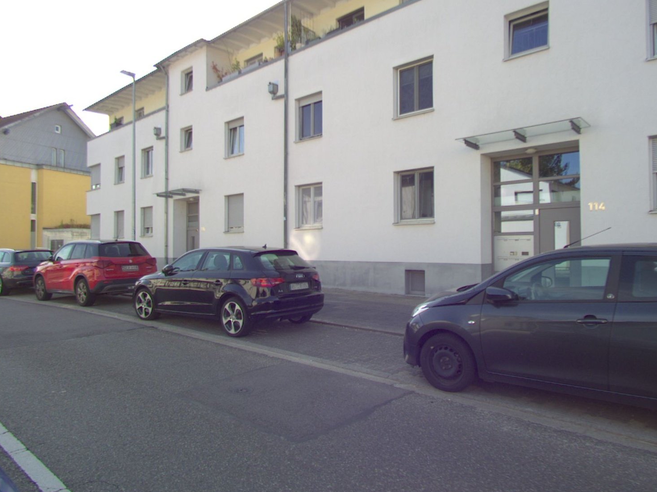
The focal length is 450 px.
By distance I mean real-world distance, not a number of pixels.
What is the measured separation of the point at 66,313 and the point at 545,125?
10766mm

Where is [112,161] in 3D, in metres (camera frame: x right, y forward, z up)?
(-11.39, 23.41, 4.30)

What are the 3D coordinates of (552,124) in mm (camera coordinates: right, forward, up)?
(4605, 9091, 2432)

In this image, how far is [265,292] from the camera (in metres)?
6.86

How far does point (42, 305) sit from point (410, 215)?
9472 millimetres

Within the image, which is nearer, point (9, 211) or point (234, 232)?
point (234, 232)

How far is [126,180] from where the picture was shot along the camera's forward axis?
874 inches

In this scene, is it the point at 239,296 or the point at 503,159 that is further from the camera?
the point at 503,159

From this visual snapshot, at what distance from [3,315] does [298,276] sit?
6.70m

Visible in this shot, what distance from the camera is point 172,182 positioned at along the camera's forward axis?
63.3 feet

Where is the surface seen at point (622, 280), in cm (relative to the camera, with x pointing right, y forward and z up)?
(263, 398, -30)

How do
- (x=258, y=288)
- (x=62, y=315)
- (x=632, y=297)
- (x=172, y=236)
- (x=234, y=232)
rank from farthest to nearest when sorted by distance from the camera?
(x=172, y=236) → (x=234, y=232) → (x=62, y=315) → (x=258, y=288) → (x=632, y=297)

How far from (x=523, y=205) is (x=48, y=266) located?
12.0 meters

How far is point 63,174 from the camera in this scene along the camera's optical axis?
115ft

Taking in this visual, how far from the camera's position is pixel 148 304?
8.64 m

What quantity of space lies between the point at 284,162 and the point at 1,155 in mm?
28352

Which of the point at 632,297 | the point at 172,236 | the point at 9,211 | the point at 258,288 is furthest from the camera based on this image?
the point at 9,211

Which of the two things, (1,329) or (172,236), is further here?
(172,236)

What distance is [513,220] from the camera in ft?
38.3

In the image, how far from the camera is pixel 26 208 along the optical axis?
33132mm

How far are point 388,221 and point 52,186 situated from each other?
32.1m

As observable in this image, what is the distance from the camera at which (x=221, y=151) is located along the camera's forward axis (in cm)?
1684

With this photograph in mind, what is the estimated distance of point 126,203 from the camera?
2222cm
